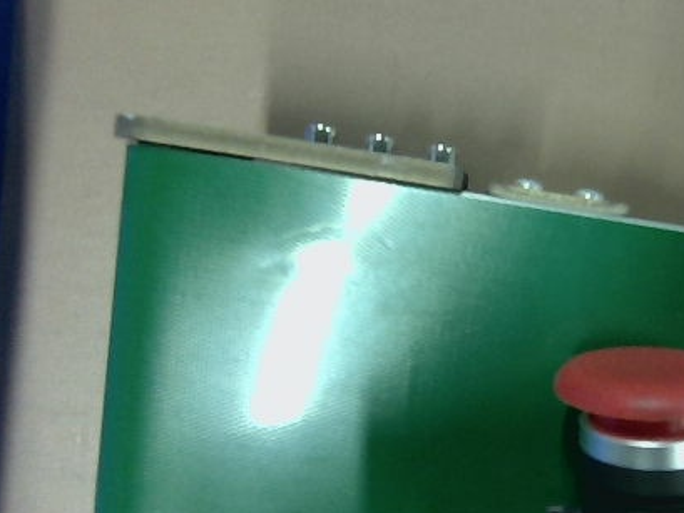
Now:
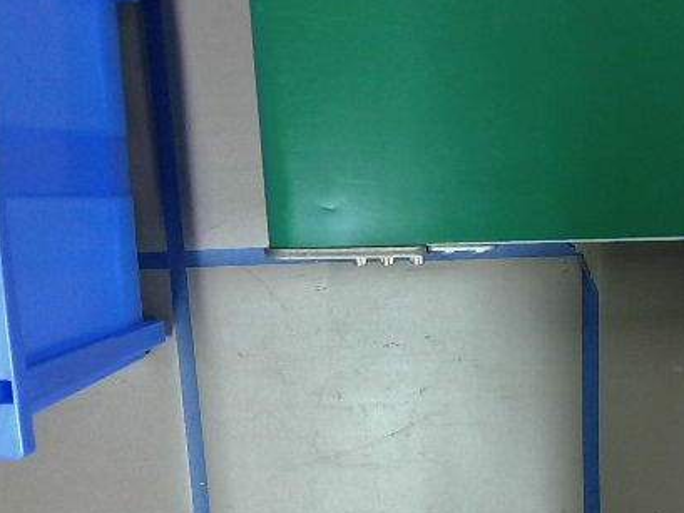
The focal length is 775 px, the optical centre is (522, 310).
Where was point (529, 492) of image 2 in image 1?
out of view
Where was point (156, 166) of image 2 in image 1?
out of view
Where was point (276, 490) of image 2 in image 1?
out of view
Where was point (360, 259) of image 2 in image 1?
out of view
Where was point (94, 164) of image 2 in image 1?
out of view
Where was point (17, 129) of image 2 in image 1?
out of view
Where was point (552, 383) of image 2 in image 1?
out of view
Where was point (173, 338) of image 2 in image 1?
out of view
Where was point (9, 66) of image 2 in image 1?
out of view
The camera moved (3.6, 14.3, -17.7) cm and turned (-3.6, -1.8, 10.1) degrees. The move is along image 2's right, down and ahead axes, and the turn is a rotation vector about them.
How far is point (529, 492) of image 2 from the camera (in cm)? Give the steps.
Match in image 1: out of view, so can't triangulate
Estimated depth ≈ 47.5 cm
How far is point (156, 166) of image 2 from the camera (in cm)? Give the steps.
Match in image 1: out of view, so can't triangulate
Estimated depth ≈ 44.2 cm
